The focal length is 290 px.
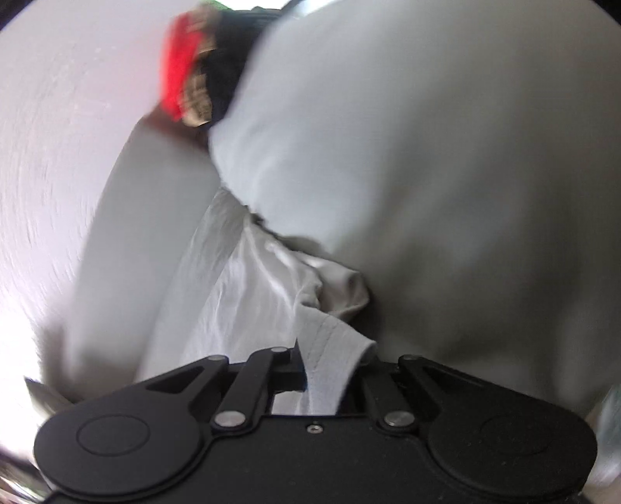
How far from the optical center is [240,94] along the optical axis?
1.115ft

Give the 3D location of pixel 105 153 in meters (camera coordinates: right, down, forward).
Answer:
(-0.491, -0.265, 0.497)

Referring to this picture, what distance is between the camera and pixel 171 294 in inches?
20.80

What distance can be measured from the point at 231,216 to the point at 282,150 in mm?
191

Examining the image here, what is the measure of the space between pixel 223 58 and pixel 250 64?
47mm

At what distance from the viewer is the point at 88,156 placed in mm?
477

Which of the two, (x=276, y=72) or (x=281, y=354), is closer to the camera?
(x=281, y=354)

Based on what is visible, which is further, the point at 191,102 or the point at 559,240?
the point at 191,102

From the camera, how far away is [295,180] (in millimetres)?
205

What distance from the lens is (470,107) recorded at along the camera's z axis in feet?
0.298

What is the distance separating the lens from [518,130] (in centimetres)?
7.9

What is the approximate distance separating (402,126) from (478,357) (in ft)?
0.346

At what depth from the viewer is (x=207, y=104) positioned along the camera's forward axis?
14.63 inches

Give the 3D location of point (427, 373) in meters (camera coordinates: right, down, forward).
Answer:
(0.034, 0.033, 0.080)

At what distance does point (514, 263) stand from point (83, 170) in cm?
77.5

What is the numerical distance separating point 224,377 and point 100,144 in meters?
0.694

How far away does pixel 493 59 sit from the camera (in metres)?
0.078

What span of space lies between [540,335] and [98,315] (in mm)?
766

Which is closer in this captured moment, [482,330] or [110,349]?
[482,330]

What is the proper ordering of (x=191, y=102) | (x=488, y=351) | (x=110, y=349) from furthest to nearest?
1. (x=110, y=349)
2. (x=191, y=102)
3. (x=488, y=351)

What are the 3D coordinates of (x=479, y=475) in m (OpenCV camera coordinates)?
(0.029, 0.037, 0.036)

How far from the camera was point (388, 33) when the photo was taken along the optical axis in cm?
11.8

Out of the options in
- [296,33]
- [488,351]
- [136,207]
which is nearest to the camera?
[488,351]
